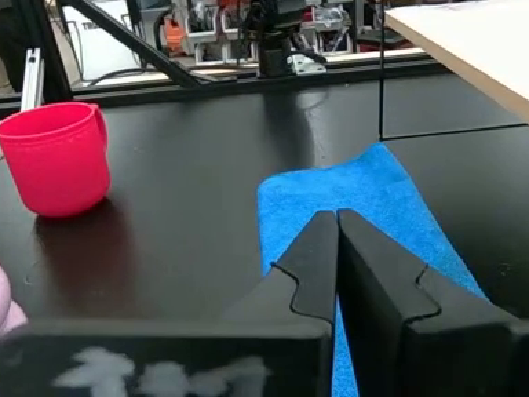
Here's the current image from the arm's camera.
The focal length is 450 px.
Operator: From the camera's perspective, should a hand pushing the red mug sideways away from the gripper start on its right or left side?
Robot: Right
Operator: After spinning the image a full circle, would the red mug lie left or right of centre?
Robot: Left
